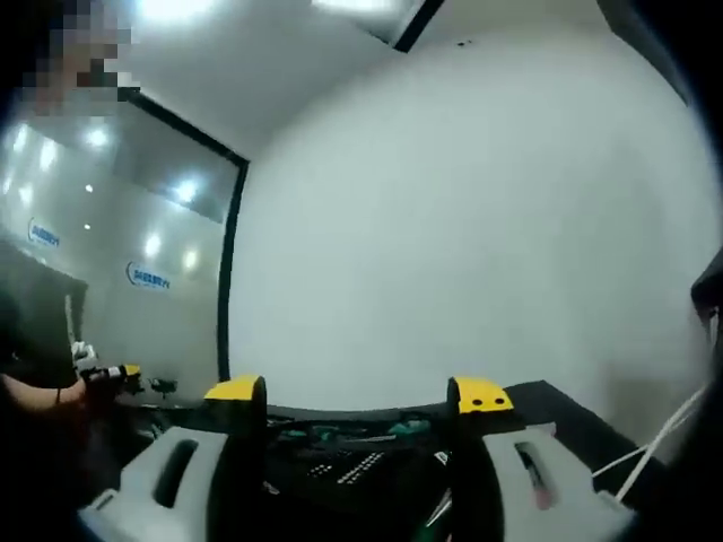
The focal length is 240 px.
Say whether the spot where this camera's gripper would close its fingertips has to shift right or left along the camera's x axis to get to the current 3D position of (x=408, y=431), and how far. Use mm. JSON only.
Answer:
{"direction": "right", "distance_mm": 54}

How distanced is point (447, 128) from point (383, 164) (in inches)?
11.17

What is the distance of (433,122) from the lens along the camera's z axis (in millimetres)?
752

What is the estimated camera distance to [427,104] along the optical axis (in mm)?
789

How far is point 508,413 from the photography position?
0.064 m

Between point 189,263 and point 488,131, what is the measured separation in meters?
1.431

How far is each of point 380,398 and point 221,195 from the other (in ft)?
4.664

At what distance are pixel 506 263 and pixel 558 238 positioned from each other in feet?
0.563

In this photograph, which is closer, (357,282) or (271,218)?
(357,282)

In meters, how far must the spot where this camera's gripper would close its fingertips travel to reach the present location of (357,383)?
0.593

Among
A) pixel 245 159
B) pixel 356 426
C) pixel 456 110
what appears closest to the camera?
pixel 356 426

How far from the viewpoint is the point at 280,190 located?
1.126 metres

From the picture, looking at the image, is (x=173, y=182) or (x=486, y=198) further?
(x=173, y=182)

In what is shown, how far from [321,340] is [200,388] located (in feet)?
2.355

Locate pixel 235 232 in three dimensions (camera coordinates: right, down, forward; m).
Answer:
(-0.732, -0.236, 1.279)

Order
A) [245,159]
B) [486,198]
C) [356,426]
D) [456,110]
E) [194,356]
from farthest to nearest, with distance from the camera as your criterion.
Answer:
[245,159], [194,356], [456,110], [486,198], [356,426]

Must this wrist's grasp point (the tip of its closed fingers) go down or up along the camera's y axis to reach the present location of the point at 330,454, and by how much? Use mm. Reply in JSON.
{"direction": "down", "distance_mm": 158}

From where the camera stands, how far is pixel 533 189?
20.34 inches

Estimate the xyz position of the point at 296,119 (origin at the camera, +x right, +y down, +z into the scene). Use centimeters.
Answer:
(-41.1, -100.9, 131.3)

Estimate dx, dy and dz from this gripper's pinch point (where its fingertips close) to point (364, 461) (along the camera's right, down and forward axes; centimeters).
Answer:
(-0.5, 14.3, 6.5)

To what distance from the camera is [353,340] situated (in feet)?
2.295

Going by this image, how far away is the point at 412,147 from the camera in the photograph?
770 millimetres

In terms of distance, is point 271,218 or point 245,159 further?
point 245,159

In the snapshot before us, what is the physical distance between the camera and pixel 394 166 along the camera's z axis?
0.788 meters

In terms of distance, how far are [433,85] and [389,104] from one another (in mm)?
234

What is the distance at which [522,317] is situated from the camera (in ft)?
1.557

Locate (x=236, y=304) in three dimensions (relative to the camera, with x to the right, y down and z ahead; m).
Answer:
(-0.607, 0.162, 1.076)
